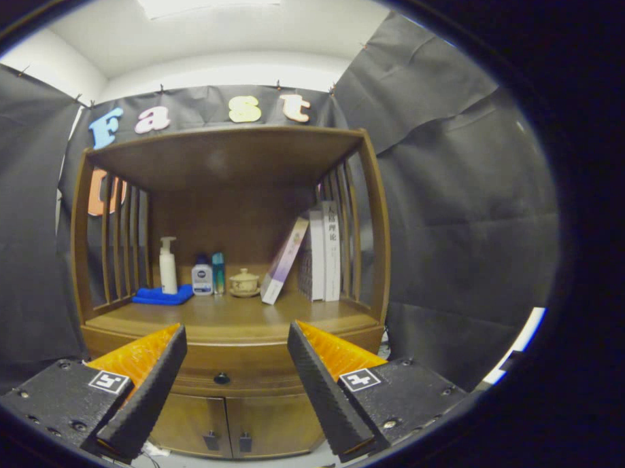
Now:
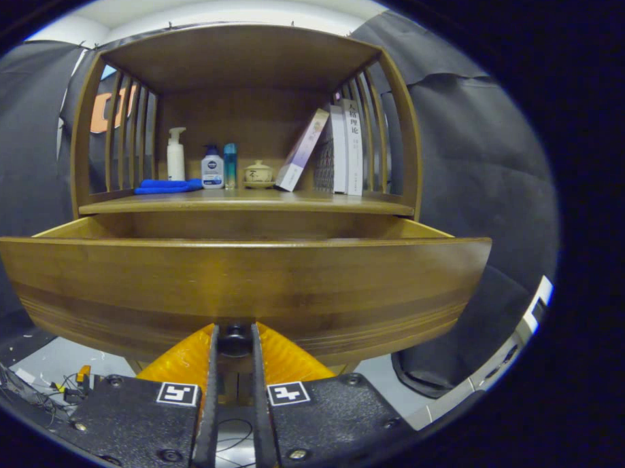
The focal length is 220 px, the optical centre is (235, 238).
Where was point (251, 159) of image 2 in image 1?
[238, 265]
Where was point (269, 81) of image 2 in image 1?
[252, 181]
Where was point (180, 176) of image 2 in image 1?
[172, 287]
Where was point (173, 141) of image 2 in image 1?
[165, 251]
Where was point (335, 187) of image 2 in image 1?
[314, 296]
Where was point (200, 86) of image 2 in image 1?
[187, 188]
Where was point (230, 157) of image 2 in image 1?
[218, 266]
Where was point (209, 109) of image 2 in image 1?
[197, 214]
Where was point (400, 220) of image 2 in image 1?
[367, 334]
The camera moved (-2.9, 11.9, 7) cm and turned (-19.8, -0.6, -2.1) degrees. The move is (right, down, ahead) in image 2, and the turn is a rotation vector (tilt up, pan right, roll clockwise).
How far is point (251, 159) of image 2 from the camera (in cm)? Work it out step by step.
Same point in image 1: (238, 265)
Lens distortion: too large to triangulate
Estimated depth ≈ 57.3 cm
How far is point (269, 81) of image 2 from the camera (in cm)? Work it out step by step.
Same point in image 1: (252, 181)
Lens distortion: too large to triangulate
Estimated depth ≈ 44.3 cm
